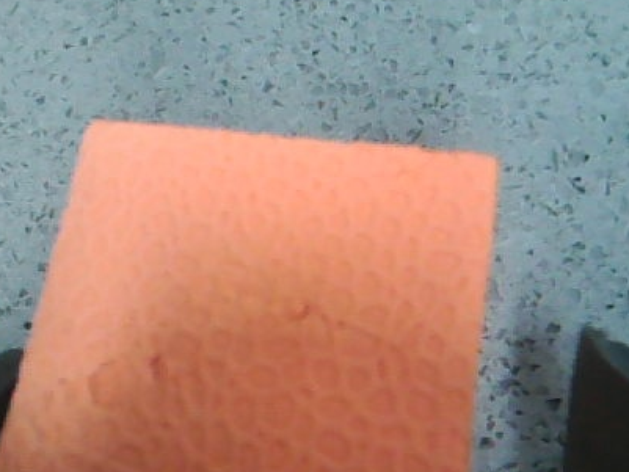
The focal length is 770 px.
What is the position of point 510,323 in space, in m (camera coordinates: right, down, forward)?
(0.039, 0.017, 0.153)

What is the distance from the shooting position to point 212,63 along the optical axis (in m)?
0.19

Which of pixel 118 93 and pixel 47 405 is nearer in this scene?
pixel 47 405

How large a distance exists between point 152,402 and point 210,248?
0.02 m

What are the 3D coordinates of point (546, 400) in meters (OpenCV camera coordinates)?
(0.044, 0.031, 0.148)

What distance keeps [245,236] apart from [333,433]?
0.03 m

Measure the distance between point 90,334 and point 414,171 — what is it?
45 mm

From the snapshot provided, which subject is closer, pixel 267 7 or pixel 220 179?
pixel 220 179

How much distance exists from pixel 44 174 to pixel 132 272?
0.10 metres

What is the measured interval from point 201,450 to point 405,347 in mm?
26

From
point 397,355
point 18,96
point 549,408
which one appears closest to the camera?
point 397,355

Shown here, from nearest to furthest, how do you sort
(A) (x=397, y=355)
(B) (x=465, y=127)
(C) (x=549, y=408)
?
(A) (x=397, y=355) < (C) (x=549, y=408) < (B) (x=465, y=127)

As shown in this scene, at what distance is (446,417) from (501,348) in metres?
0.07

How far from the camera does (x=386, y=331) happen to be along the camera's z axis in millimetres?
91

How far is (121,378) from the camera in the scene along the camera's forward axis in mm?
92

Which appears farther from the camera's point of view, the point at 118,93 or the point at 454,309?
the point at 118,93

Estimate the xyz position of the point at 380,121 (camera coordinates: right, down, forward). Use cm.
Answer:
(1.5, -2.6, 17.3)

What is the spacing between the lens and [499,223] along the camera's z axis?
0.526ft

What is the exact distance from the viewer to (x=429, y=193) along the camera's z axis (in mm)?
96

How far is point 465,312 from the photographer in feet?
0.30

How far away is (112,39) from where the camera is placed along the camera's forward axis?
19.3 cm

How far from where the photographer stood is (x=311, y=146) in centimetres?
10.0

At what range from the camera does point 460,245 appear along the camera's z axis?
93 millimetres
